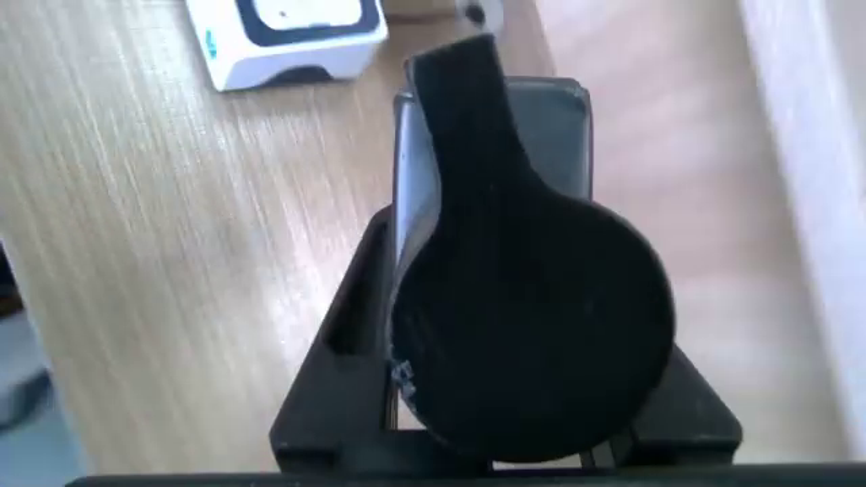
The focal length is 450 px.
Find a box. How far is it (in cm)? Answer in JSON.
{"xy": [272, 41], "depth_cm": 27.7}
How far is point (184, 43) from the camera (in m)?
0.298
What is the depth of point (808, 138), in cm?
19.3
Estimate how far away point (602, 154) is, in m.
0.463
